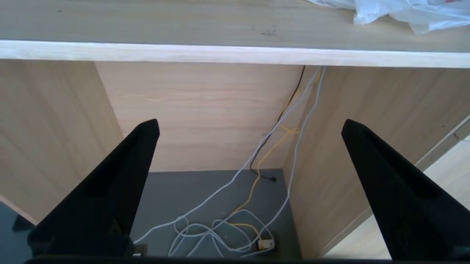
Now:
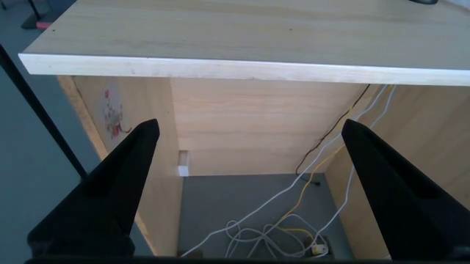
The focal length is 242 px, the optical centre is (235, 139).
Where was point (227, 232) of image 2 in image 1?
[174, 227]
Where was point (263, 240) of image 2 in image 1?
[209, 235]
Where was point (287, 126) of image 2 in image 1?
[230, 121]
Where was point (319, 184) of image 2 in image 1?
[274, 179]
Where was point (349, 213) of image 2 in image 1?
[297, 209]
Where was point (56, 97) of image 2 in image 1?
hidden
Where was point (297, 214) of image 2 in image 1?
[248, 209]
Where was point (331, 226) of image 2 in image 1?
[282, 221]
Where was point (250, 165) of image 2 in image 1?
[202, 160]
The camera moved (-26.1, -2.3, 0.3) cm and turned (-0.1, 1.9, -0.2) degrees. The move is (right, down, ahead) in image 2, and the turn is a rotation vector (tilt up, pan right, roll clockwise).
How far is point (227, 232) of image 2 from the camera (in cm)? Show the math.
Match in image 1: (174, 227)
Lens distortion: small
Corrected for the turn = (174, 227) rotated by (0.1, -1.9, 0.2) degrees = (165, 227)
Parallax in x = 165 - 227 = -62 px
Pixels from centre = 165 - 235 = -70 px
Depth = (focal length × move right - pixels from centre × move ahead) / parallax = (242 × (-26.1) - (-70) × 0.3) / (-62) = (-6316.2 - (-21)) / (-62) = -6295.2 / (-62) = 101.5 cm
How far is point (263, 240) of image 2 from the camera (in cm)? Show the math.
Match in image 1: (209, 235)
Lens distortion: small
Corrected for the turn = (209, 235) rotated by (0.1, -1.9, 0.2) degrees = (201, 235)
Parallax in x = 201 - 263 = -62 px
Pixels from centre = 201 - 235 = -34 px
Depth = (focal length × move right - pixels from centre × move ahead) / parallax = (242 × (-26.1) - (-34) × 0.3) / (-62) = (-6316.2 - (-10.2)) / (-62) = -6306 / (-62) = 101.7 cm
